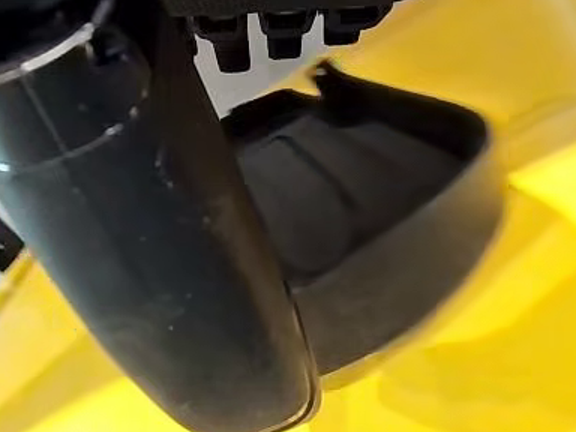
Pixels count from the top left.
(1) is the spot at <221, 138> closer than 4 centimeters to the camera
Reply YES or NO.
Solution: NO
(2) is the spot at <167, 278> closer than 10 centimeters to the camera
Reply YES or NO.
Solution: YES
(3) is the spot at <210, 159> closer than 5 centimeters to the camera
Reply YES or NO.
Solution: NO
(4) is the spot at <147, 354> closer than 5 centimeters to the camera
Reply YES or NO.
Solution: NO
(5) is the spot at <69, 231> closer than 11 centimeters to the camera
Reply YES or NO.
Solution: YES
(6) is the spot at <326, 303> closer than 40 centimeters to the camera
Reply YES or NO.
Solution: YES
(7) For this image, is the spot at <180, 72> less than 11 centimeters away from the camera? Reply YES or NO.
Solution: YES
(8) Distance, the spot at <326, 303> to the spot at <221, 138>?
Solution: approx 10.6 centimeters
